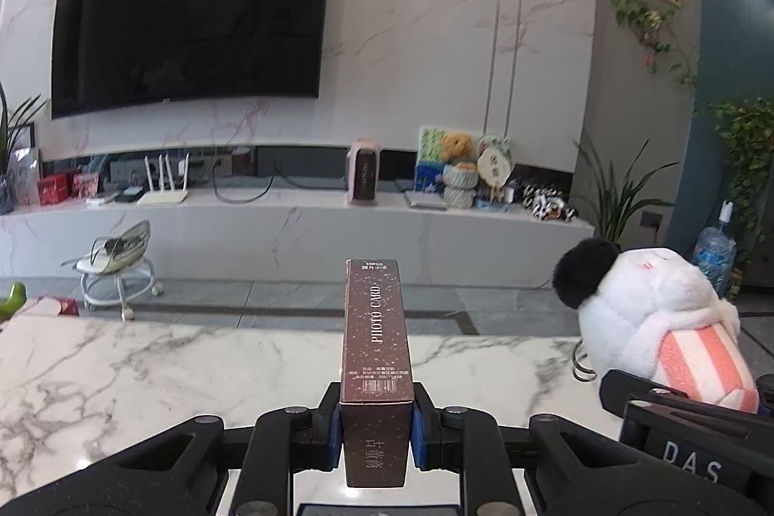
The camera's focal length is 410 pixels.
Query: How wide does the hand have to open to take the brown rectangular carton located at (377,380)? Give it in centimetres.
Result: That'd be about 2.1 cm.
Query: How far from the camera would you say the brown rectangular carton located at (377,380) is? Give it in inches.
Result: I'd say 4.8 in.
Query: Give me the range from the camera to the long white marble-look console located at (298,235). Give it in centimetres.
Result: It's about 149.7 cm away.
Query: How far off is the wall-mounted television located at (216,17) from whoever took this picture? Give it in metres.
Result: It's about 1.204 m away.
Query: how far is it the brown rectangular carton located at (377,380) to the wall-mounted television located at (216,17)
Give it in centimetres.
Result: Straight line: 164.7 cm.
